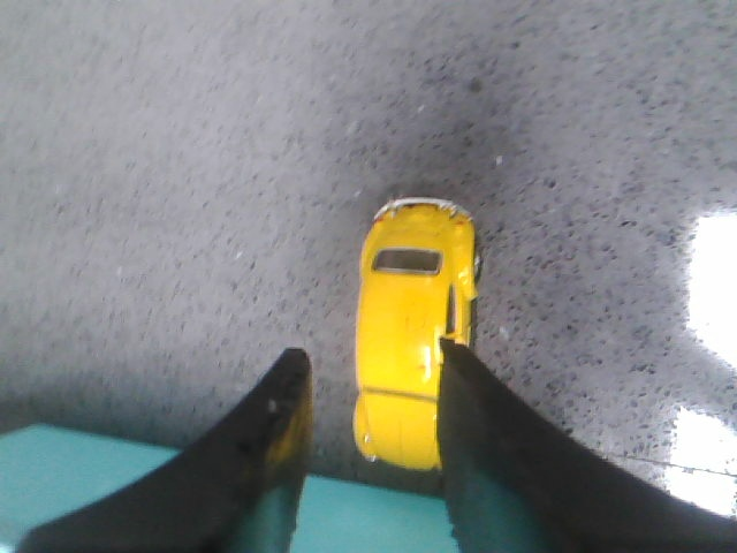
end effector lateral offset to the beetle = right: 16 mm
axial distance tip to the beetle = 83 mm
